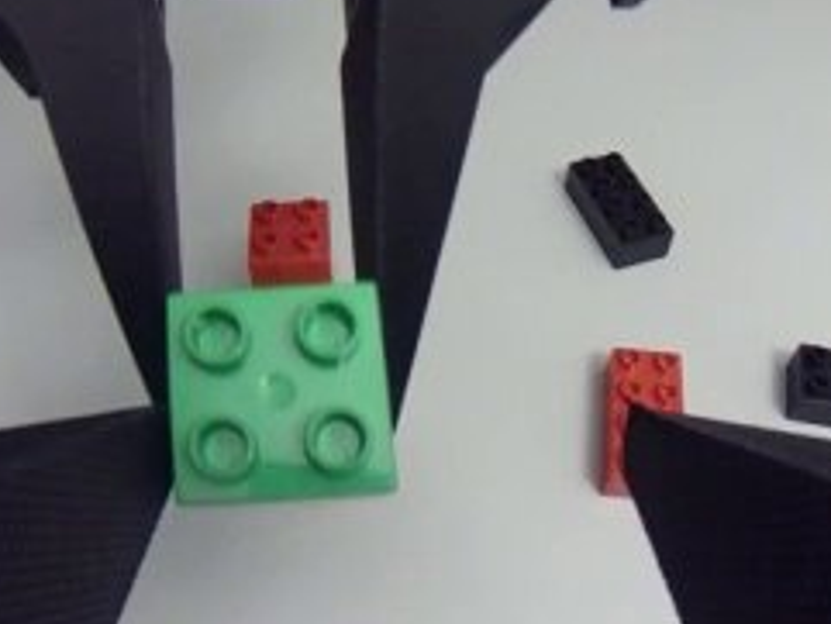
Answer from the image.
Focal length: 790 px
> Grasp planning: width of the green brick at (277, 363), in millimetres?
29 millimetres
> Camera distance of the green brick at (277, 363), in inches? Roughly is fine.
4 inches
